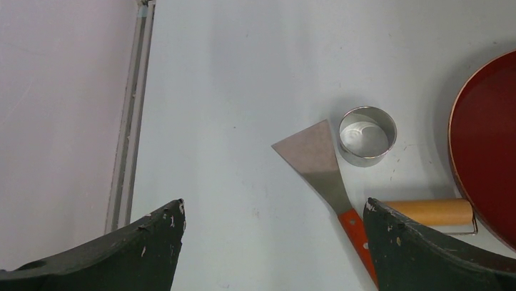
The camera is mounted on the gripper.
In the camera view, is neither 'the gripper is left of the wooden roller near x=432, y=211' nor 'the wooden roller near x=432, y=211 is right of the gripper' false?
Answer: yes
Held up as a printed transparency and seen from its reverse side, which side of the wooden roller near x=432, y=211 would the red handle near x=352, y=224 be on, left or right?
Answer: right
